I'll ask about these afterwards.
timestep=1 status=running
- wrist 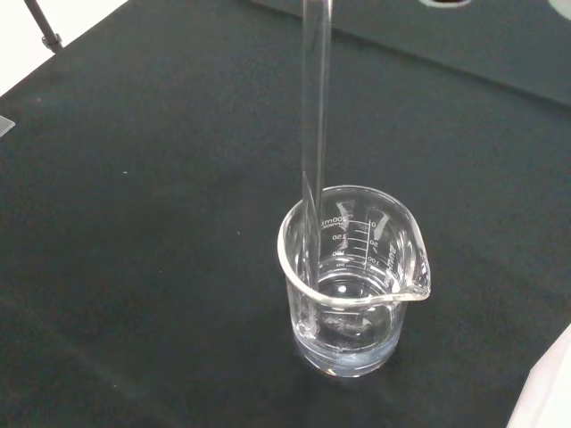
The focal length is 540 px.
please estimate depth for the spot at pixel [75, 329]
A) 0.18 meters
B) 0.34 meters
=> B
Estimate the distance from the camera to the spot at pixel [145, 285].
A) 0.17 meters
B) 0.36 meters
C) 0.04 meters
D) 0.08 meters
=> B
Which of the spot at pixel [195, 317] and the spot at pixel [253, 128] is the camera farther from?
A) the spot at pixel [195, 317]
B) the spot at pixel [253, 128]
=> B
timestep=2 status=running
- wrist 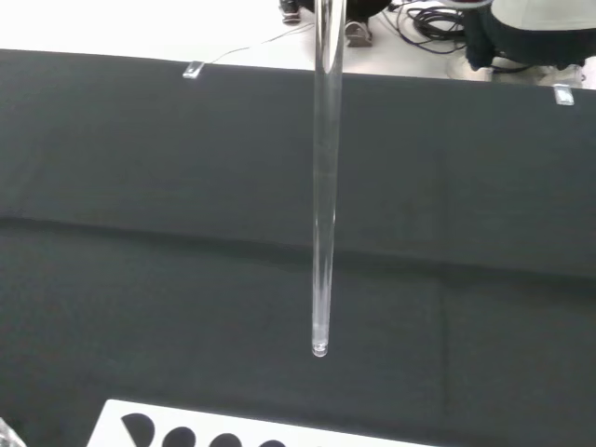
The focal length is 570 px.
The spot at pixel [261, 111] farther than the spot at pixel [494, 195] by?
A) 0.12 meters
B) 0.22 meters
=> A
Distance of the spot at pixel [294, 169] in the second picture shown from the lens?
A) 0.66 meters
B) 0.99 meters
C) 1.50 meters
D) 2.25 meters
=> A
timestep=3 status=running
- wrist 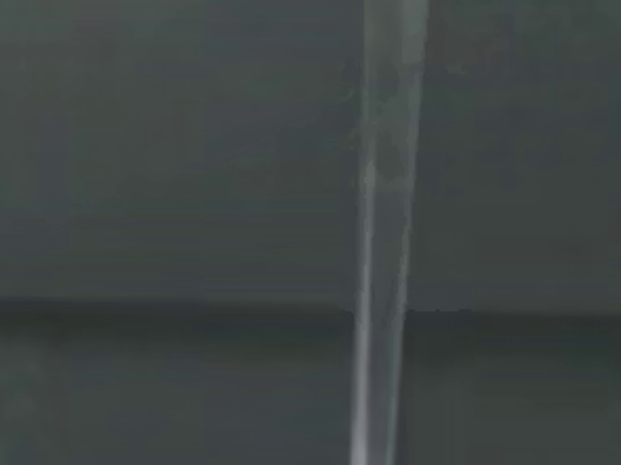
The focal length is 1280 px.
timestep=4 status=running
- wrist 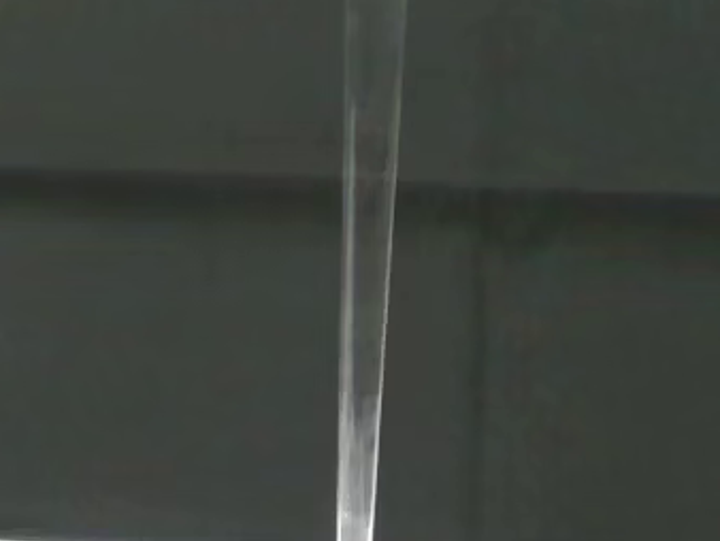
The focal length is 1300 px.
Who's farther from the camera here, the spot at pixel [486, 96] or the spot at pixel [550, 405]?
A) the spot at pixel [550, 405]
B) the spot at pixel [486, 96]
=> B
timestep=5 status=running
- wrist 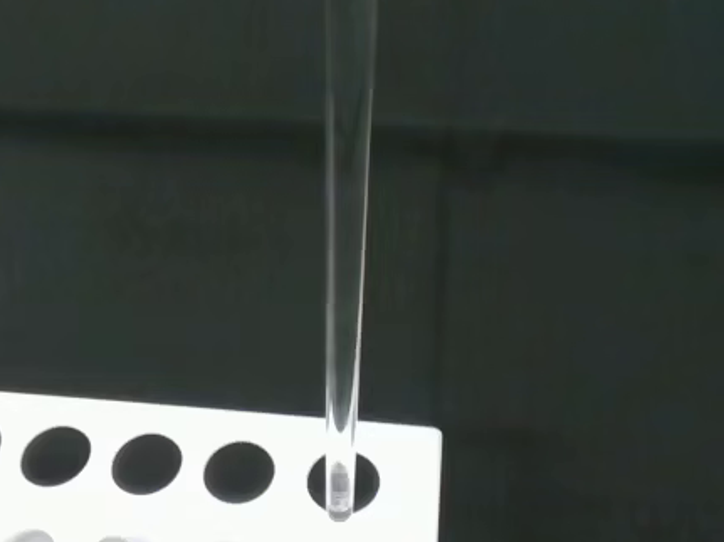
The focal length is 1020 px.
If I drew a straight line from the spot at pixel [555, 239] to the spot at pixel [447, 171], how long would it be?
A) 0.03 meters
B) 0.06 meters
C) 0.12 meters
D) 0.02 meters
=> B
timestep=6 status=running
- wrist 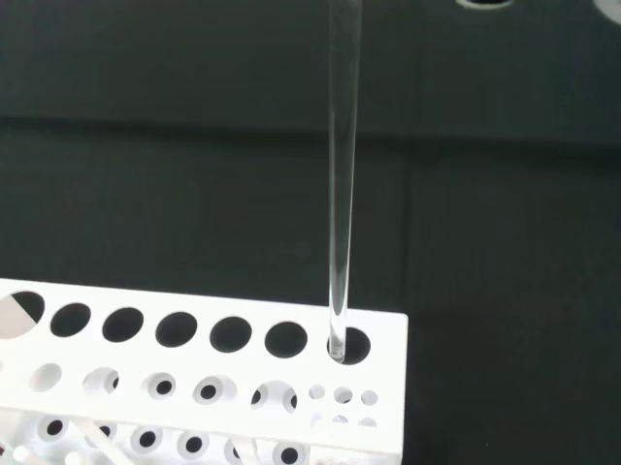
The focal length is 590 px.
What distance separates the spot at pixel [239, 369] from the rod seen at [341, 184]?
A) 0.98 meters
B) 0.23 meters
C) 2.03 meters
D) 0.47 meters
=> B
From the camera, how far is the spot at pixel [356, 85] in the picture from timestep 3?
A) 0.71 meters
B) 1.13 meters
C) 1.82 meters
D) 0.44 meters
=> A
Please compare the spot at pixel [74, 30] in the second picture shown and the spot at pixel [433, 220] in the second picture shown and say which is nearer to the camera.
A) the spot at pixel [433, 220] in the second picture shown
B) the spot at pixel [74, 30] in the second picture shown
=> A
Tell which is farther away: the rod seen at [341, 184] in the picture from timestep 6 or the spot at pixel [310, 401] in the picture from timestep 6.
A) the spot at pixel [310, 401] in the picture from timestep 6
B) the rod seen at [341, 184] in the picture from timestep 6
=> B
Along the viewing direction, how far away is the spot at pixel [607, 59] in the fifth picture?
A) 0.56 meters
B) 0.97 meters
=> A
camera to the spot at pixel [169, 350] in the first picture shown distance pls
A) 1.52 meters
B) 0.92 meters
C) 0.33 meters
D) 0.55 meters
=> C
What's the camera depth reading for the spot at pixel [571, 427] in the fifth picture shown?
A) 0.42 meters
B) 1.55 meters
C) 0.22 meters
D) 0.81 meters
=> A
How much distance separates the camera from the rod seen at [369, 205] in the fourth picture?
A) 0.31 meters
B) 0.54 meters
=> B
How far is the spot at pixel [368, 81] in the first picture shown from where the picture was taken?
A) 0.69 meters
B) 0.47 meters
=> B
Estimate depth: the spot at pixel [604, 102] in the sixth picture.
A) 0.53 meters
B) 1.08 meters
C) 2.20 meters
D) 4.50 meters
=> A
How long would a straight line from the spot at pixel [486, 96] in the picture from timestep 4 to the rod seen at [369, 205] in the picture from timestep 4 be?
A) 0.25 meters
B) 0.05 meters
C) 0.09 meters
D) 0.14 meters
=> C
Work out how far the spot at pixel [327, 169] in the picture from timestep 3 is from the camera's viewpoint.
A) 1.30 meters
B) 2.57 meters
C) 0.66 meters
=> C
